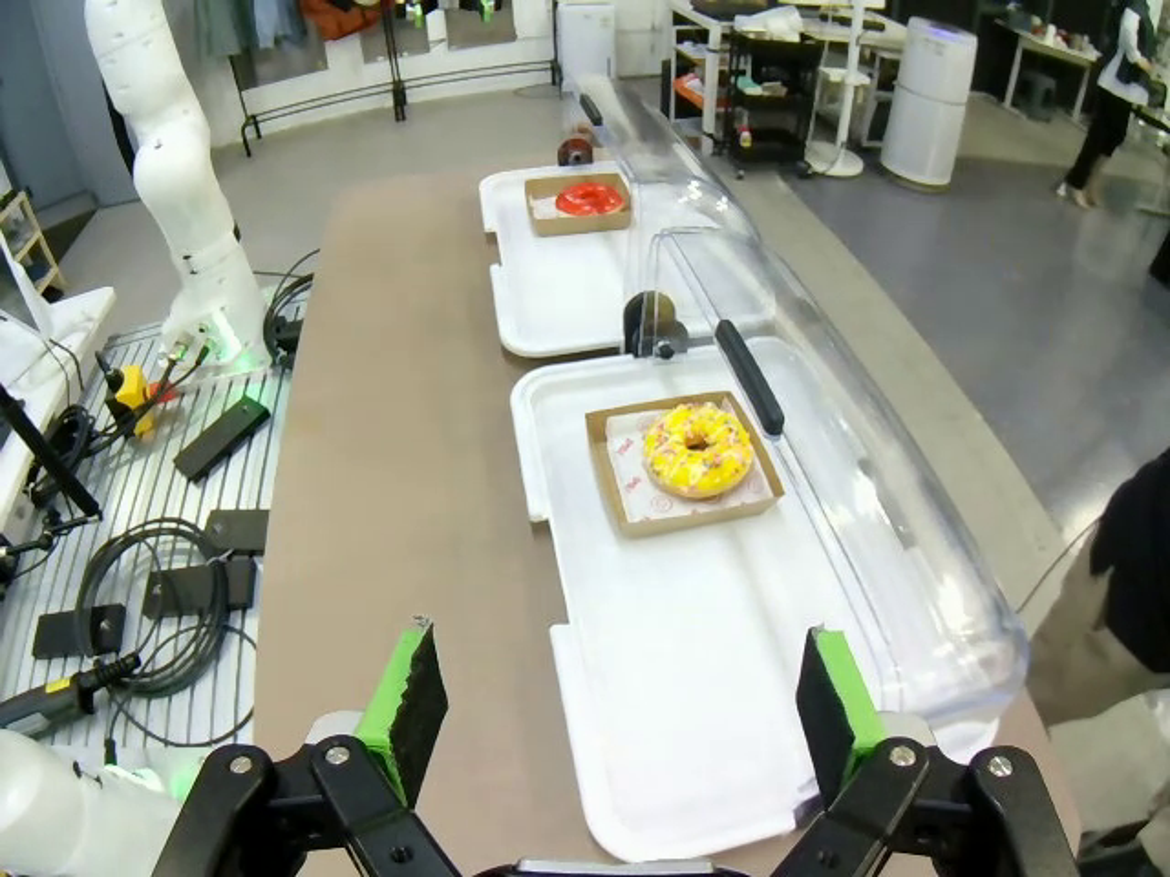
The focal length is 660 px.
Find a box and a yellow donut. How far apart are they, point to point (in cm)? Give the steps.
Box: pixel (708, 512), depth ≈ 52.6 cm
Yellow donut: pixel (697, 448), depth ≈ 57.1 cm
Offset in the image plane ≈ 5.2 cm
Depth offset = 57.1 - 52.6 = 4.5 cm
Straight-line distance = √(offset in the image plane² + depth offset²) = √(5.2² + 4.5²) = 6.9 cm
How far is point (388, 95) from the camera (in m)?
3.677
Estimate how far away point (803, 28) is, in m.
2.655
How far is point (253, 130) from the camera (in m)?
3.522
